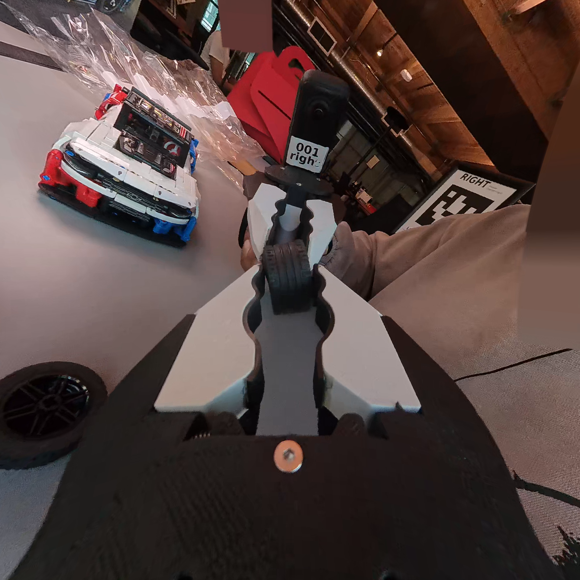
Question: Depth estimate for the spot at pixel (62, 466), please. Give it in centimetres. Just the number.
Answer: 10.8

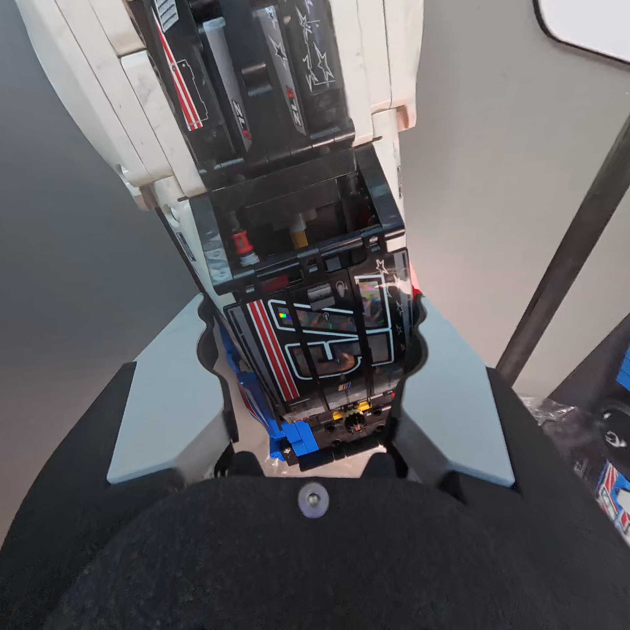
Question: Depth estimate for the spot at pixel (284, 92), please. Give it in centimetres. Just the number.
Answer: 8.4

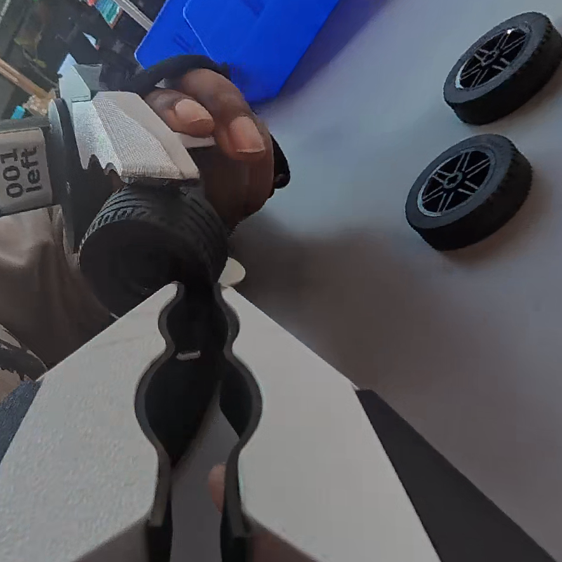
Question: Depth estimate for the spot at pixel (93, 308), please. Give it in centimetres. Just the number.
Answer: 40.2

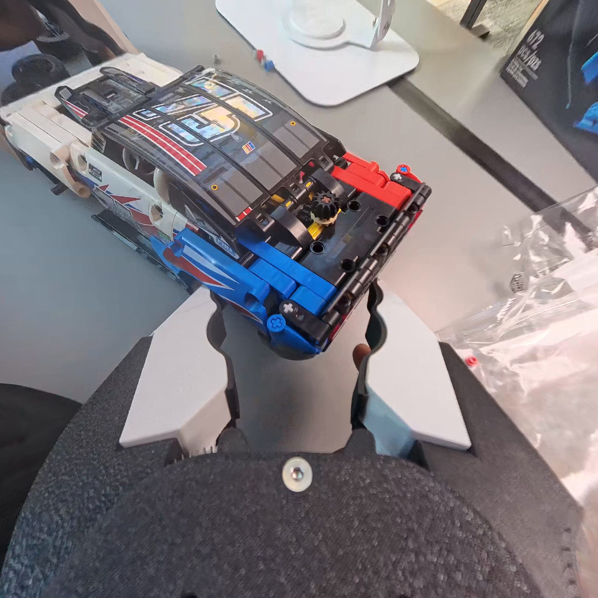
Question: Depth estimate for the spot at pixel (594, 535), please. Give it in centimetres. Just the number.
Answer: 13.4

